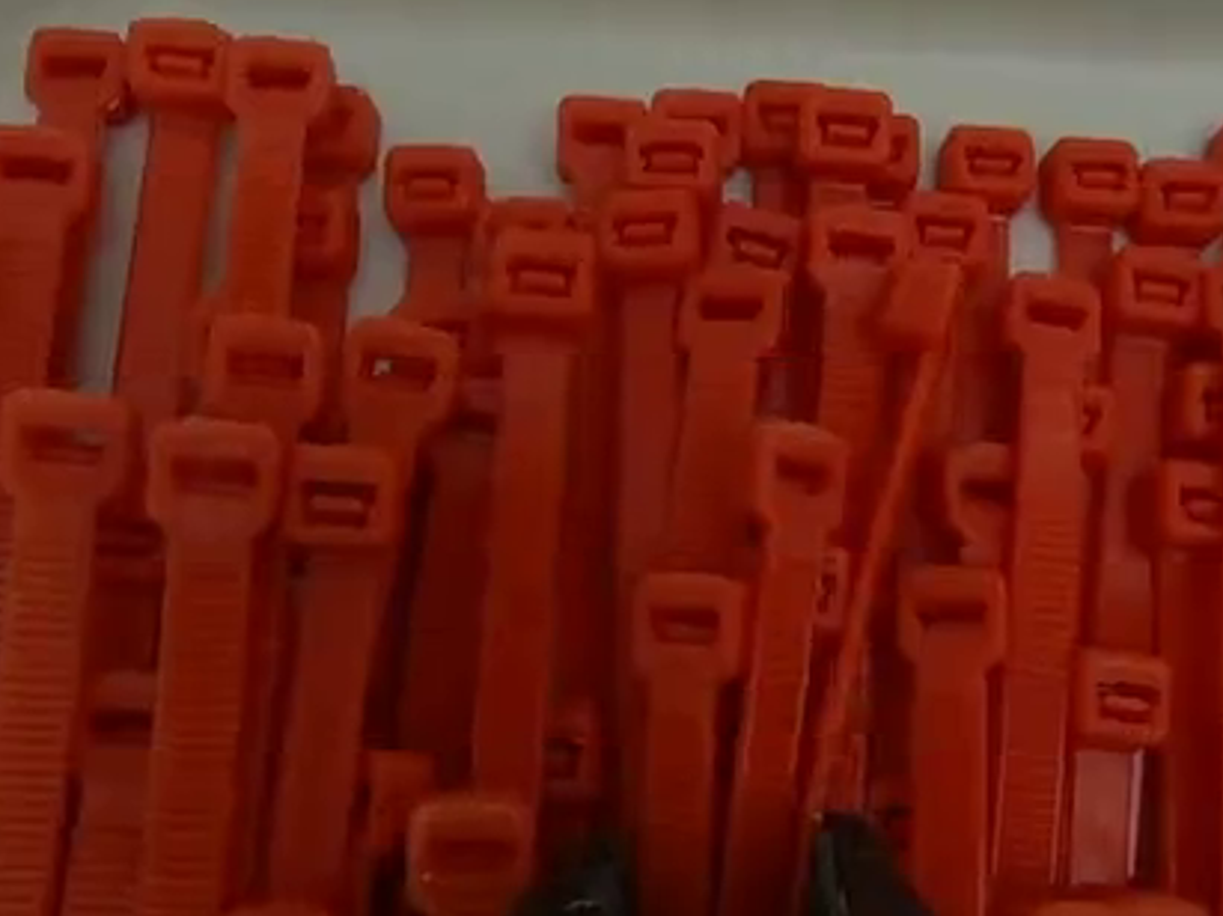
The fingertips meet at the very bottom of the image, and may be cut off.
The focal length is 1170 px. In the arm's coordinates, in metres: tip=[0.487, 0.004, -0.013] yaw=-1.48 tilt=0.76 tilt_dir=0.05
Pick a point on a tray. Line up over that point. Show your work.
Tray: pixel (468, 19)
Spot straight below the gripper: (721, 885)
Error right in the picture ≈ -0.026 m
Error up in the picture ≈ 0.086 m
Picture right, in the arm's axes = (cos(yaw), sin(yaw)) = (cos(-1.48), sin(-1.48)) = (0.091, -0.996)
Picture up, in the arm's axes = (-sin(yaw), cos(yaw)) = (0.996, 0.091)
Move = error right × picture right + error up × picture up = -0.026 × (0.091, -0.996) + 0.086 × (0.996, 0.091) = (0.083, 0.034) m
Target = tip + move = (0.487, 0.004) + (0.083, 0.034) = (0.570, 0.038) m
Length of the move = √(0.083² + 0.034²) = 0.090 m
Lined up to begin with (within 0.02 m)? 0.090 ≥ 0.02, so no
